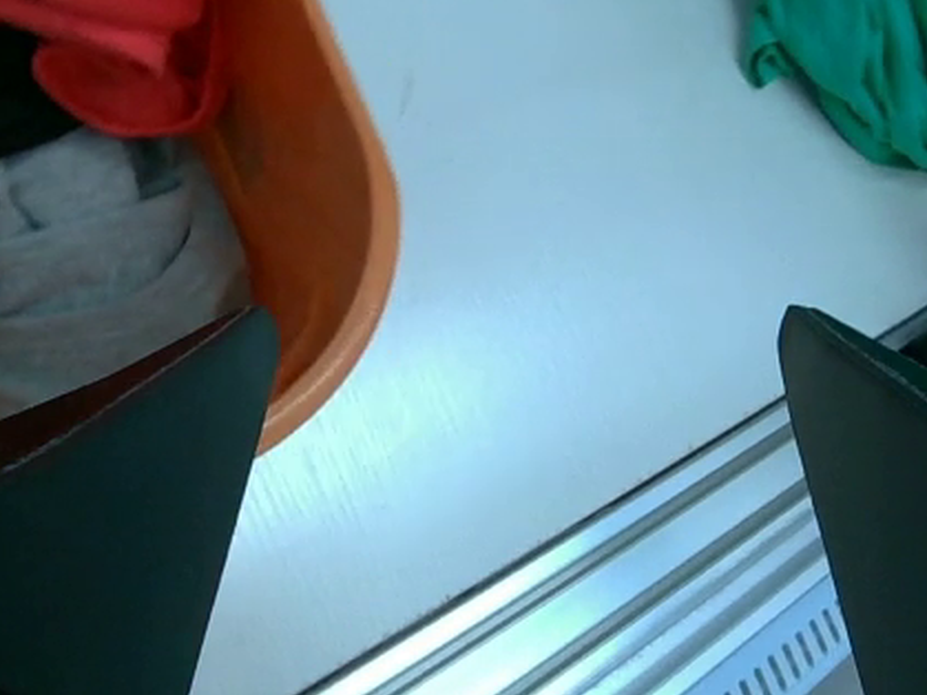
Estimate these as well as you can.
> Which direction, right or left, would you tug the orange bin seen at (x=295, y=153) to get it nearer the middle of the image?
right
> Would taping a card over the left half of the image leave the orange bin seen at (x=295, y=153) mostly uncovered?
no
